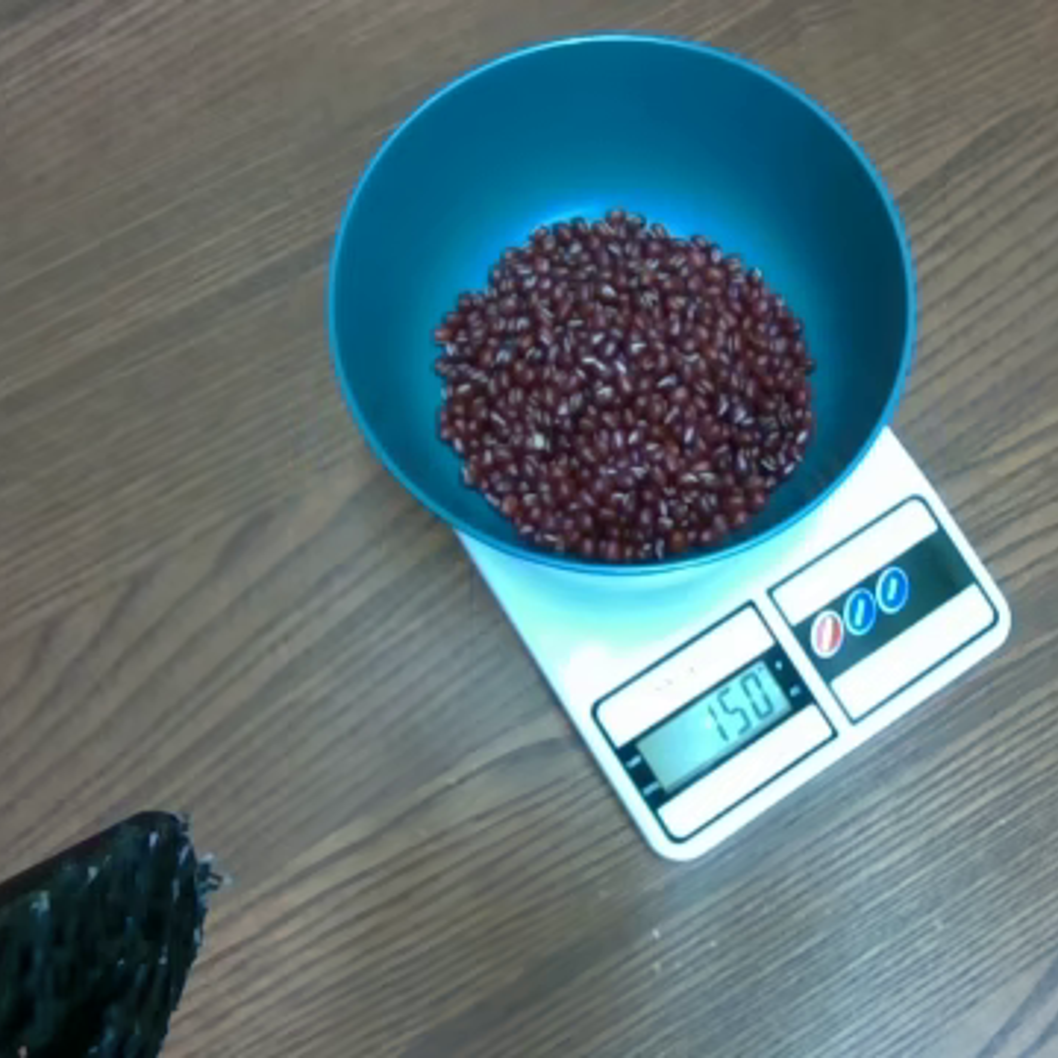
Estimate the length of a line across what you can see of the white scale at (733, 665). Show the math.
Real size ≈ 15.1 cm
Edge pixels: (566, 707), (925, 482)
Size in pixels = √((925 − 566)² + (707 − 482)²) = 424 px
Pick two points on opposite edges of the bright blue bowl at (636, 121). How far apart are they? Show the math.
Real size ≈ 16.7 cm
Edge pixels: (330, 304), (915, 304)
Size in pixels = 915 − 330 = 585 px
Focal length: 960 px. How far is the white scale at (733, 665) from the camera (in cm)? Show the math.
Distance = focal length × real size ÷ size in pixels = 960 × 15.1 ÷ 424 = 34.2 cm
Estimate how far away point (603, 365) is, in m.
0.316
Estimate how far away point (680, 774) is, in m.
0.322
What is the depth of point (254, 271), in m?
0.380
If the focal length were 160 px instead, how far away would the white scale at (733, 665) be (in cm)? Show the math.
Distance = focal length × real size ÷ size in pixels = 160 × 15.1 ÷ 424 = 5.7 cm
